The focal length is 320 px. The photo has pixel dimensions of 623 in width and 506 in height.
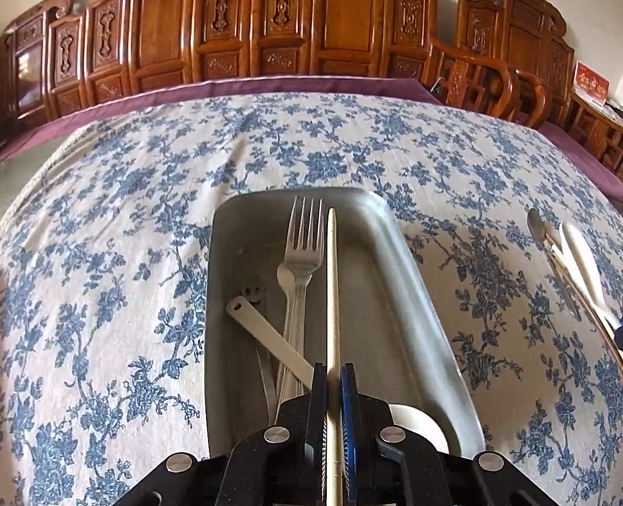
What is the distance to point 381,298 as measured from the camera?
22.9cm

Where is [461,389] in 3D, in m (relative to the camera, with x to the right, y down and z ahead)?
(0.072, 0.064, 0.129)

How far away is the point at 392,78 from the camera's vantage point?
3.570 ft

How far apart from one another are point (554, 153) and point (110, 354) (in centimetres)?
81.4

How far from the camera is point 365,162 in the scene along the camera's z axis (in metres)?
0.37

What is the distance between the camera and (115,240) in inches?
10.30

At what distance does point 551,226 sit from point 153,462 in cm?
47.3

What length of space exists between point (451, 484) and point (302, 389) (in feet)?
0.37

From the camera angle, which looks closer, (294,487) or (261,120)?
(294,487)

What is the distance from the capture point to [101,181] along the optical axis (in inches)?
13.48

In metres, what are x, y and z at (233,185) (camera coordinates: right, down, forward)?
(-0.083, -0.073, 0.324)

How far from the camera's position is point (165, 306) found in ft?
0.71

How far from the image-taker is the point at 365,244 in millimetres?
255

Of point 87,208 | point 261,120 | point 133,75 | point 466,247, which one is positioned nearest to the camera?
point 466,247

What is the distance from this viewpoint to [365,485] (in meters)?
0.06

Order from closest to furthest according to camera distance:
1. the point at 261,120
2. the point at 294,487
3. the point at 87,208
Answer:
the point at 294,487 < the point at 87,208 < the point at 261,120

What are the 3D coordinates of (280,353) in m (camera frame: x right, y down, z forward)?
(-0.018, 0.055, 0.169)

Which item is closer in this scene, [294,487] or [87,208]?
[294,487]

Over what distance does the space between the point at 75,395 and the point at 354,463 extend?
21.0 cm

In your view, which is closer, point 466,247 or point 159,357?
point 159,357

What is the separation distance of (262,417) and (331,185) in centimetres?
24.0

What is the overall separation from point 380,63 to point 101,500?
1345mm

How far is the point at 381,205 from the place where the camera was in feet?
0.73
